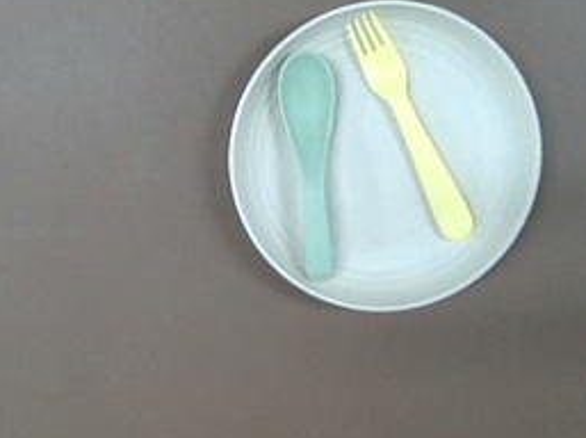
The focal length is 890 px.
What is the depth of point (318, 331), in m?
0.612
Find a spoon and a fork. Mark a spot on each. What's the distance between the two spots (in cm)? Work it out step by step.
Spoon: pixel (308, 83), depth ≈ 57.0 cm
Fork: pixel (379, 55), depth ≈ 57.4 cm
Gap in the image plane ≈ 5.0 cm
Depth gap = 57.4 - 57.0 = 0.4 cm
Total distance = sqrt(gap in the image plane^2 + depth gap^2) = sqrt(5.0^2 + 0.4^2) = 5.0 cm
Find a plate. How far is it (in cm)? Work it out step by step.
Pixel: (470, 94)
Edge pixels: (229, 156), (539, 156)
Size in pixels = 539 - 229 = 310 px
Physical size ≈ 20.2 cm
Distance from the camera = focal length * physical size / size in pixels = 890 * 20.2 / 310 = 58.0 cm
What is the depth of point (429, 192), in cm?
58.6
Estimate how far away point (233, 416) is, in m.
0.624
